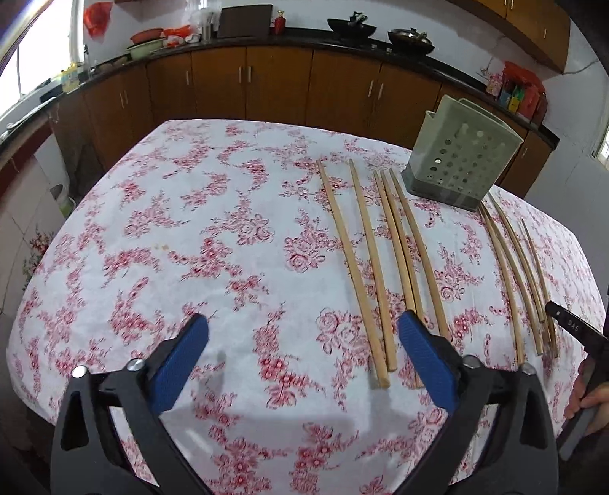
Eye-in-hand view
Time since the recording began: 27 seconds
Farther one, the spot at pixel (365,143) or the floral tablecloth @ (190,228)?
spot at pixel (365,143)
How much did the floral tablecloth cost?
The photo can't show what the tablecloth cost.
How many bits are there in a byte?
Eight
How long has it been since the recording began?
27 seconds
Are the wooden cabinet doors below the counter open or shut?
Shut
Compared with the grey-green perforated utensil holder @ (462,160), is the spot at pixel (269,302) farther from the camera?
No
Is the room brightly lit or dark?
Brightly lit
